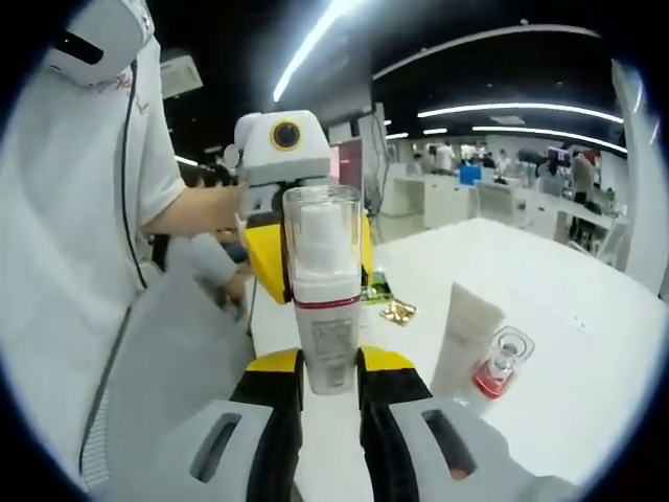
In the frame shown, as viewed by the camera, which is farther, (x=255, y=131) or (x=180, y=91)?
(x=180, y=91)

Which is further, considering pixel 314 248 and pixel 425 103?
pixel 425 103

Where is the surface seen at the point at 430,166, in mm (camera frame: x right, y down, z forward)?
(2142, -1839, 4196)

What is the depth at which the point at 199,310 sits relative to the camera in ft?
1.003

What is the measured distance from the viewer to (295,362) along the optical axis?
0.090 metres

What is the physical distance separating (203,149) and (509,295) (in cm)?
502.6

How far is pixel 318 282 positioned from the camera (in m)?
0.088

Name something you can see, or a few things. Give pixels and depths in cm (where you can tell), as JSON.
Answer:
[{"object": "cream tube", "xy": [466, 340], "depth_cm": 16.2}, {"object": "pump bottle", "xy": [326, 298], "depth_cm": 8.9}, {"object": "small clear bottle", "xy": [500, 361]}]

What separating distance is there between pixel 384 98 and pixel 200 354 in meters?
5.134

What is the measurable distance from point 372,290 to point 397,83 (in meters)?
4.253

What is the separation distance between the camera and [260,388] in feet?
0.229

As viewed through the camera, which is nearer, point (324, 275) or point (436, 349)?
point (324, 275)

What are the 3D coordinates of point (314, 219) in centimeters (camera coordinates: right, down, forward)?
(-0.6, -1.2, 8.2)

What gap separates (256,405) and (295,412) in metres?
0.014

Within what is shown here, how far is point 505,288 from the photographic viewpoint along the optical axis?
1.424 ft

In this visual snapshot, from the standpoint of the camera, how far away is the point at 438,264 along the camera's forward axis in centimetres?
61.2

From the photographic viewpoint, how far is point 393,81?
301.5 centimetres

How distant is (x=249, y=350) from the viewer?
14.78 inches
